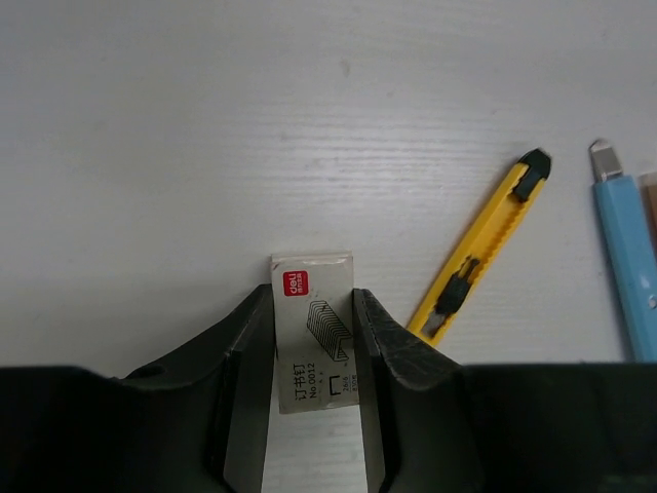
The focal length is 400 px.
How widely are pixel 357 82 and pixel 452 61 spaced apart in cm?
4.3

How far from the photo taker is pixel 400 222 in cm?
16.5

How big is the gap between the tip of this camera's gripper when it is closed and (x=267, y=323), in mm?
26

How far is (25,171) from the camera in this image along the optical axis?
0.470 ft

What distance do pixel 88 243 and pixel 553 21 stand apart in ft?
0.705

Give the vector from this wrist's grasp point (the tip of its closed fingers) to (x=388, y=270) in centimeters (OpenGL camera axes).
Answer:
(2.9, 0.9, -1.5)

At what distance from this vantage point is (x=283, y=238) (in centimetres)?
15.8

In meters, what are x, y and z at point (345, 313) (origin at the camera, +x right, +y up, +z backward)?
(0.005, -0.022, -0.145)

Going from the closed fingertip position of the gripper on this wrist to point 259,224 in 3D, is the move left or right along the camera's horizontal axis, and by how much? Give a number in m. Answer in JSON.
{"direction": "left", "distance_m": 0.022}

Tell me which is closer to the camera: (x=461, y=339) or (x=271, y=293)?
(x=271, y=293)

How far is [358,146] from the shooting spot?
6.39 inches

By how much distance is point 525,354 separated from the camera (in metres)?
0.175

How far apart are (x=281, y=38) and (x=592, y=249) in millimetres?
162

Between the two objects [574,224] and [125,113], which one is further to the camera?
[574,224]

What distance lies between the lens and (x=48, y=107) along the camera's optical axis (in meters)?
0.144

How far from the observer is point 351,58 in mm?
162

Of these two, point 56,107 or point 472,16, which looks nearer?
point 56,107

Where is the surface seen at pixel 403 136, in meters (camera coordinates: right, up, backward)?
(0.030, 0.048, -0.165)

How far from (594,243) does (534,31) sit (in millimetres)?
98

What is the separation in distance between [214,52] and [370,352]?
12.8 cm

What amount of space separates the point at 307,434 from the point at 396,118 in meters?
0.133

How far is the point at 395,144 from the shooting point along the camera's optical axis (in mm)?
165

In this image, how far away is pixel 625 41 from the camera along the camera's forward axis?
0.182 meters

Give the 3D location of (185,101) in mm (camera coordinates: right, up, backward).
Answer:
(-56, 57, -152)

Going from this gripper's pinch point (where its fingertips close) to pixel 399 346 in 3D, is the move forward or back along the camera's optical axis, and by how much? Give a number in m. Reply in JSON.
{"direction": "back", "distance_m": 0.060}
